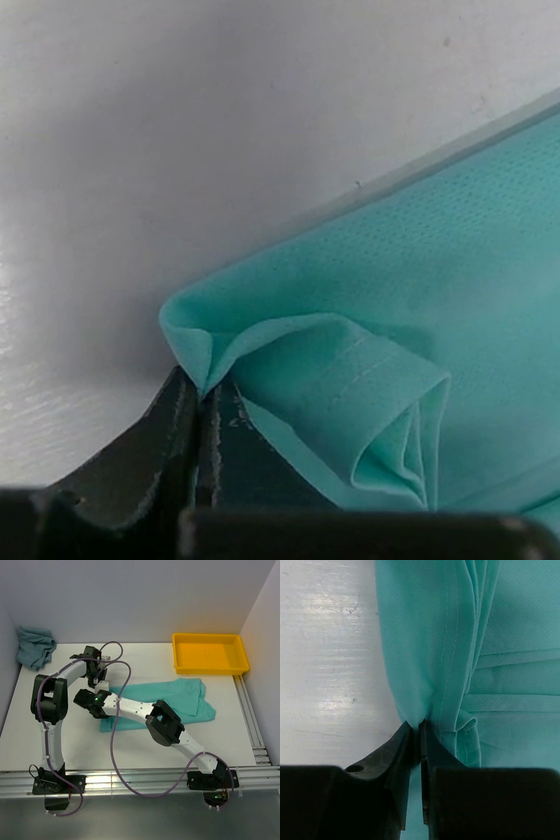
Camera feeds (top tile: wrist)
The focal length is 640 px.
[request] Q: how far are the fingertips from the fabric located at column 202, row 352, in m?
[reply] 0.014 meters
